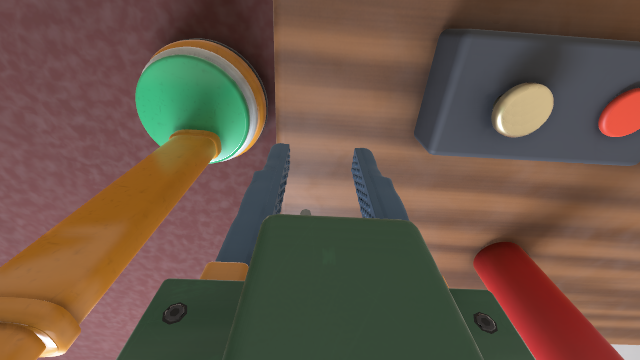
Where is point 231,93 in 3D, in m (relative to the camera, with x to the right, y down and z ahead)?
(-0.271, -0.265, 0.786)

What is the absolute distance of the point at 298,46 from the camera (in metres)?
0.207

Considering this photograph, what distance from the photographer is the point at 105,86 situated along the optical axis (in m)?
0.963

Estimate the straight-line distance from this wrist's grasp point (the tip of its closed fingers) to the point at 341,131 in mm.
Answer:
84

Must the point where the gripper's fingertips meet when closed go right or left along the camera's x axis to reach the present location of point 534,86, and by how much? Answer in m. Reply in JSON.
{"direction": "right", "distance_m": 0.133}

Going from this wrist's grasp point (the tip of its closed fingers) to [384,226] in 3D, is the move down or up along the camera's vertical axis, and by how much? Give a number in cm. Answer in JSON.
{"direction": "down", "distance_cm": 2.4}

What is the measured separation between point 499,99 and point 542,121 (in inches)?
1.28

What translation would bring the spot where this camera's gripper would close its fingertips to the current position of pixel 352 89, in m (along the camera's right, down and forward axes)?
(0.027, -0.064, 0.056)

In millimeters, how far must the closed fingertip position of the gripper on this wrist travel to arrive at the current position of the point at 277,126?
94

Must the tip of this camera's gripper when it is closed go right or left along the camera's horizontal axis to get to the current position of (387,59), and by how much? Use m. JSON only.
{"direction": "right", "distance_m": 0.055}

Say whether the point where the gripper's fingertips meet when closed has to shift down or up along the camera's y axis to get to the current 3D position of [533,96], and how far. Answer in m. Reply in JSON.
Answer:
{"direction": "up", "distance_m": 0.038}

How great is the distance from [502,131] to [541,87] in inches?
1.26

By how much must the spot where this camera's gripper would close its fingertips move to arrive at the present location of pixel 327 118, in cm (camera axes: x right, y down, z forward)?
(0.6, -4.2, 6.9)

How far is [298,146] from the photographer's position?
0.251 m

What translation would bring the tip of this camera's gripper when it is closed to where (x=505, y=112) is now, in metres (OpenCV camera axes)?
(0.120, -0.029, -0.001)

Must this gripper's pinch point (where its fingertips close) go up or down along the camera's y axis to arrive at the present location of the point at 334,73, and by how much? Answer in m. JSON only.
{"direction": "up", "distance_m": 0.075}

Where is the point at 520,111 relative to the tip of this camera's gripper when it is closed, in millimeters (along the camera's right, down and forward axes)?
(130, -30, -1)

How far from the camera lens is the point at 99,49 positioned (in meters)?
0.900

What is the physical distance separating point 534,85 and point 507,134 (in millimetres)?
32

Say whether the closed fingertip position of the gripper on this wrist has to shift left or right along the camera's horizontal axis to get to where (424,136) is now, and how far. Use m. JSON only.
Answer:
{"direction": "right", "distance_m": 0.087}
